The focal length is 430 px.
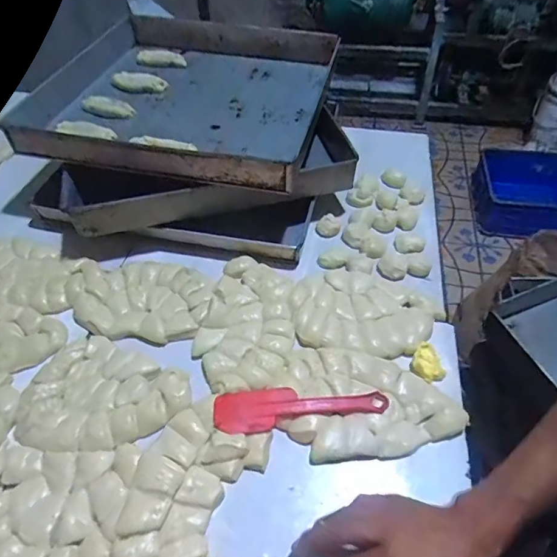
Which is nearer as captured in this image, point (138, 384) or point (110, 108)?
point (138, 384)

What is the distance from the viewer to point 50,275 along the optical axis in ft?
2.114

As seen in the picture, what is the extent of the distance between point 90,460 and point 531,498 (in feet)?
1.424

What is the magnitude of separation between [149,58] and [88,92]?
0.168 metres

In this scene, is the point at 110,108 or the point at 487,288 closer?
the point at 110,108

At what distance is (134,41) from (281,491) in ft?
3.089

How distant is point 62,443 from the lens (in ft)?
1.588

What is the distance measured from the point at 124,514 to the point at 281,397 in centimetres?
19.5

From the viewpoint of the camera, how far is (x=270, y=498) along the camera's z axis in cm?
45.7

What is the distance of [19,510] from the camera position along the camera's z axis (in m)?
0.444

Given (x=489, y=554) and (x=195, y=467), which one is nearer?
(x=489, y=554)

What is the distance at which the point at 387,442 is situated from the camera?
0.485 meters

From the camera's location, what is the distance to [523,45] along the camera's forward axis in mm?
2271

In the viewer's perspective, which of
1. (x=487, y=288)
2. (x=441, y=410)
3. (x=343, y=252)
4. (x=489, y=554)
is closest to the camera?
(x=489, y=554)

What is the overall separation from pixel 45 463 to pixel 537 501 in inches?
19.14

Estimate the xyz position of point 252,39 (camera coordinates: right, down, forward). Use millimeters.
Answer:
(-56, -509, 905)

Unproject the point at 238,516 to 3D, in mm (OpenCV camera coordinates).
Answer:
(-41, 243, 444)

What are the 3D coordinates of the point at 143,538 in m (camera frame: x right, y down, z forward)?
(-0.131, 0.253, 0.423)

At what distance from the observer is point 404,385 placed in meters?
0.528

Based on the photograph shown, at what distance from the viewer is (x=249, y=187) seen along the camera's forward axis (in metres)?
0.621

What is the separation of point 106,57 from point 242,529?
2.992 feet

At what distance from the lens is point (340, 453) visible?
0.481 meters

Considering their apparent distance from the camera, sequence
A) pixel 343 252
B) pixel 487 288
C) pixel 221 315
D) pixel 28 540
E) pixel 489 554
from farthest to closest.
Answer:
pixel 487 288, pixel 343 252, pixel 221 315, pixel 28 540, pixel 489 554
